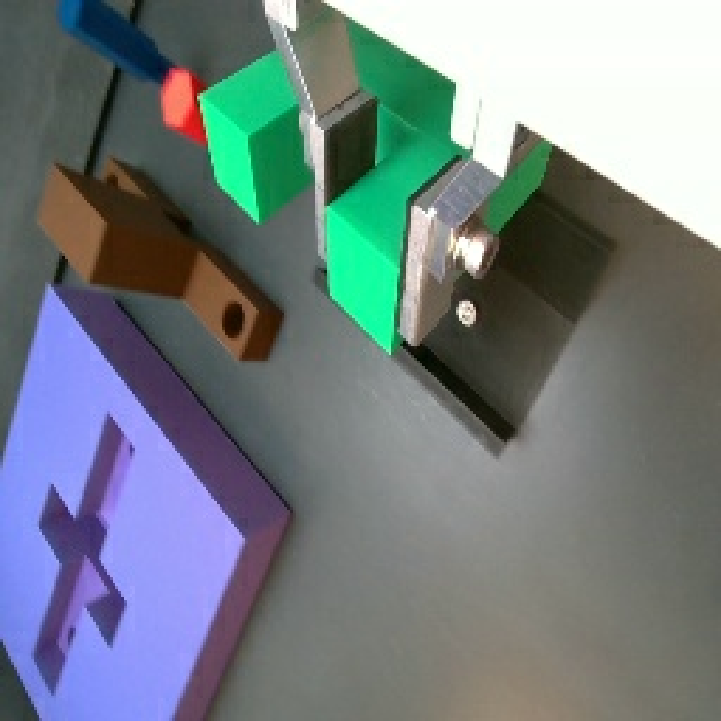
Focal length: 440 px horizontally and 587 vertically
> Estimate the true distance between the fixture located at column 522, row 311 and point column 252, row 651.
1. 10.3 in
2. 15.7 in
1
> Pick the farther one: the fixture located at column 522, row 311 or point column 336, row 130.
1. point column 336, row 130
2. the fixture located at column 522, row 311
2
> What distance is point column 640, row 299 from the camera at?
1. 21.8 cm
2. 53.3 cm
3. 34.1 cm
1
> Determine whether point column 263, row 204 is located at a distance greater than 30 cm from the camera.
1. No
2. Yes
1
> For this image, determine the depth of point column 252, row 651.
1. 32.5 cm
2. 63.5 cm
1
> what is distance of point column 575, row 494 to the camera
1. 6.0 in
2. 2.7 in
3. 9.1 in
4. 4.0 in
3
